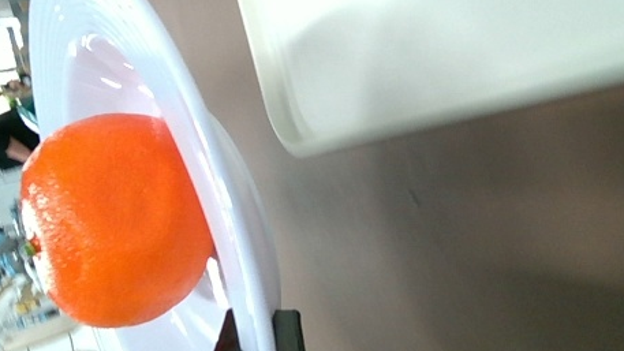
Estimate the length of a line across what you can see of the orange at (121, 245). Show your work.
Real size ≈ 6.8 cm
Endpoints: (80, 120), (146, 319)
Apparent size = √((146 - 80)² + (319 - 120)²) = 210 px
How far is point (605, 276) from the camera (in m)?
0.18
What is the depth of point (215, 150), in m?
0.13
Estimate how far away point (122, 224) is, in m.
0.16
